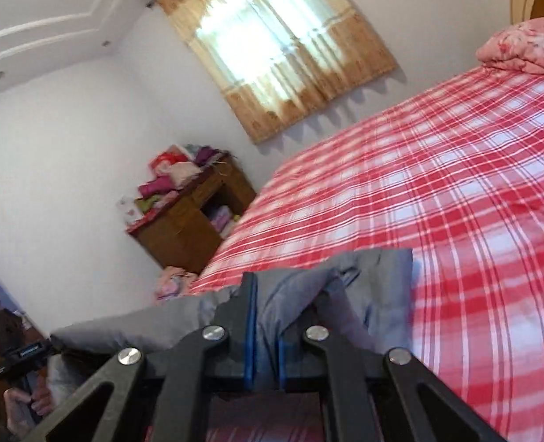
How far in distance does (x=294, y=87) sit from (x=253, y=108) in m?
0.435

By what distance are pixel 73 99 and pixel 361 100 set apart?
104.24 inches

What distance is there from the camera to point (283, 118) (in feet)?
7.458

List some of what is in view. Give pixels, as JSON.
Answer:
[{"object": "pink folded quilt", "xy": [534, 44]}]

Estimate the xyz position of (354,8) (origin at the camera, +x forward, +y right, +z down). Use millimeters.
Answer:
(1549, 670, -1642)

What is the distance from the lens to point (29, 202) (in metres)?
1.417

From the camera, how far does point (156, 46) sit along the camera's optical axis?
2198mm

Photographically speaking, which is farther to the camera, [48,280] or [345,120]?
[345,120]

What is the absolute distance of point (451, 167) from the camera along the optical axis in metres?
0.550

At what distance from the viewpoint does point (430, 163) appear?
62.4cm

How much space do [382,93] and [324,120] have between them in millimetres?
565

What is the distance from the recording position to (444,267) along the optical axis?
0.371m

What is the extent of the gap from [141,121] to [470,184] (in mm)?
2836

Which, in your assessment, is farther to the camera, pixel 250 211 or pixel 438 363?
pixel 250 211

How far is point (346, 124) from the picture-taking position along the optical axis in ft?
7.120

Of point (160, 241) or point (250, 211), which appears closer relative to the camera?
point (250, 211)

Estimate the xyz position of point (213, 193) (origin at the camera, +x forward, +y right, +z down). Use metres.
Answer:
(2.315, -0.506, -0.239)

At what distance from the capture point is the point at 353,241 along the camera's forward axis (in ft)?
1.911
